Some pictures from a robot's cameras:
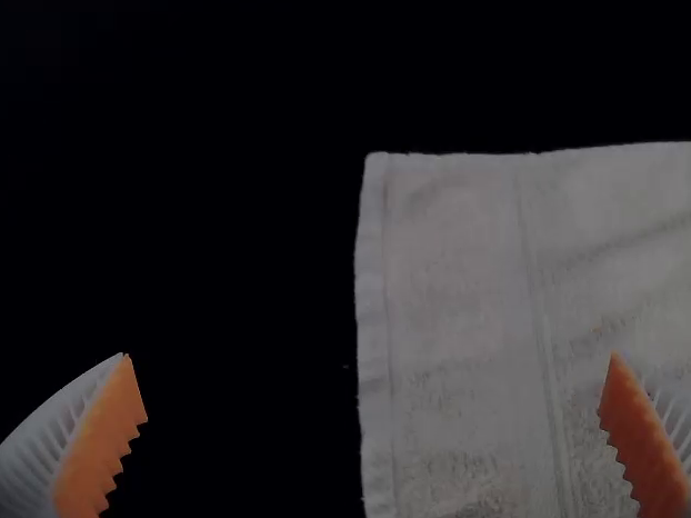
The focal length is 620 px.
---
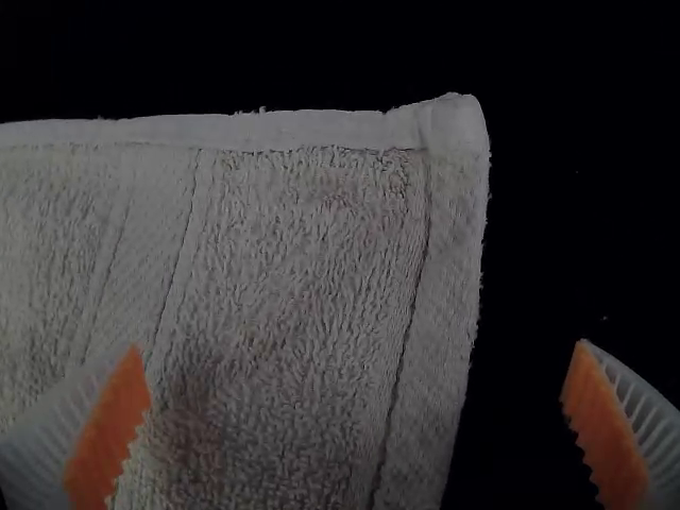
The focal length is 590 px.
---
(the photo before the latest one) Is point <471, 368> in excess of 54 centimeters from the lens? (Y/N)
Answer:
N.
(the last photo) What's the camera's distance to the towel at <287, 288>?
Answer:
12.7 centimeters.
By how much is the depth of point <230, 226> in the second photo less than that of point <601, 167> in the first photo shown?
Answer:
17.9 centimeters.
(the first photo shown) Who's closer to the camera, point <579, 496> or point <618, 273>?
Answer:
Point <579, 496>.
